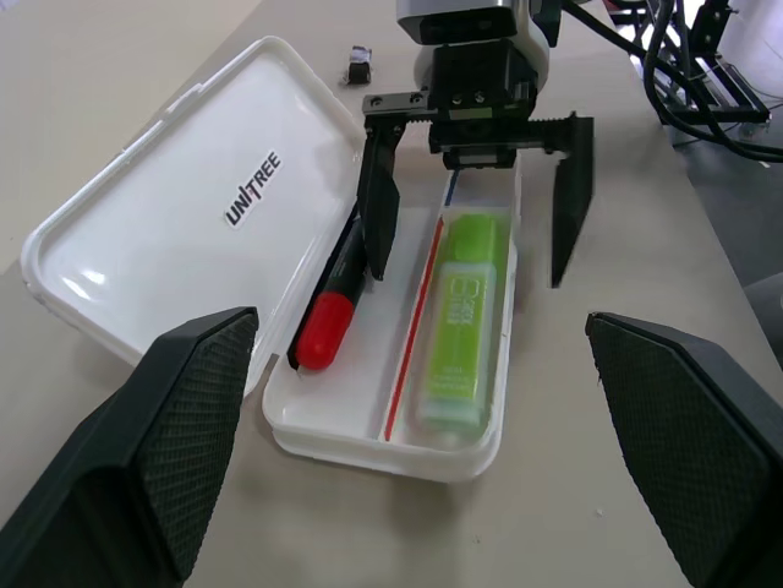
[request] Reading the image from left to right, which do you come to first, the red marker at (330, 317) or the green marker at (453, 401)?
[reply] the red marker
[request] True or false: from the camera, it is false that the green marker at (453, 401) is left of the red marker at (330, 317)?
[reply] true
